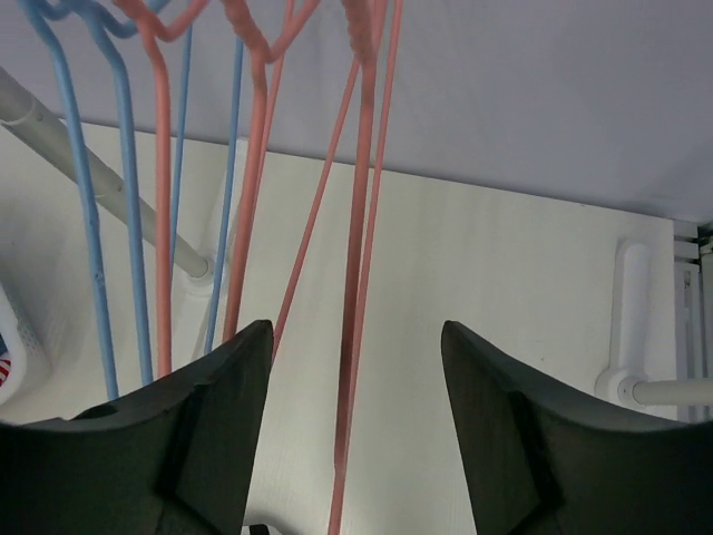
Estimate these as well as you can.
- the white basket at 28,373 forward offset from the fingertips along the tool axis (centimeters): 11.4
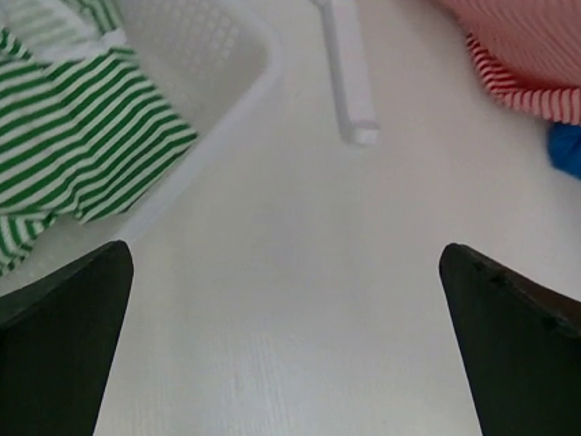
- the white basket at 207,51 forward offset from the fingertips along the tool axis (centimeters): 29.8
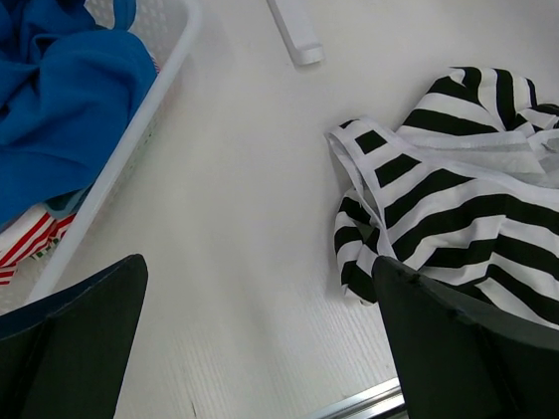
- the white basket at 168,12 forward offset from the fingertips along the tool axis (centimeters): 29.8
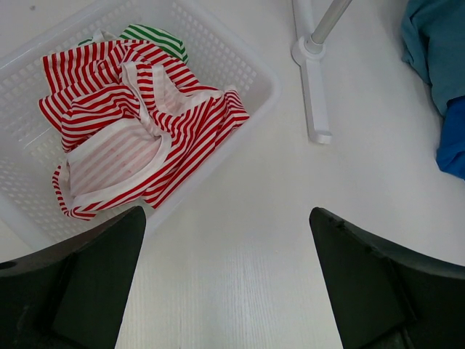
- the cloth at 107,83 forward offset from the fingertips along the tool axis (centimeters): 22.5
